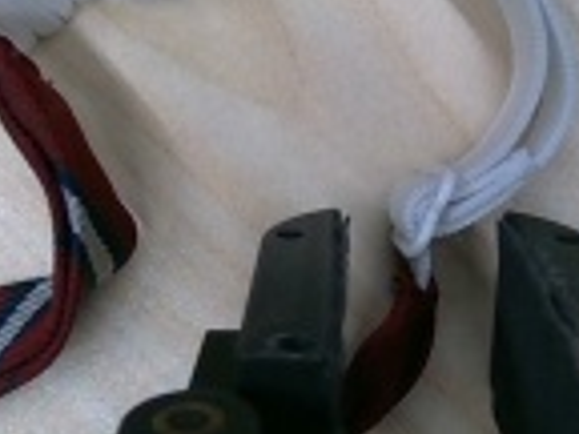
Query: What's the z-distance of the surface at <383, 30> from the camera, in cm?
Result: Roughly 11.5 centimetres.
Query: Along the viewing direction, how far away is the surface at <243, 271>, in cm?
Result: 11.6 centimetres or so.
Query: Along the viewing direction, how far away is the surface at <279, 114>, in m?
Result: I'd estimate 0.116 metres.
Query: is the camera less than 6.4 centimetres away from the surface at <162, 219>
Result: no
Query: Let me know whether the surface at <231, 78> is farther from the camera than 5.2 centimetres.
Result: yes
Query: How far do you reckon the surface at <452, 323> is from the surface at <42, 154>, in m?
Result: Roughly 0.057 metres in a straight line.
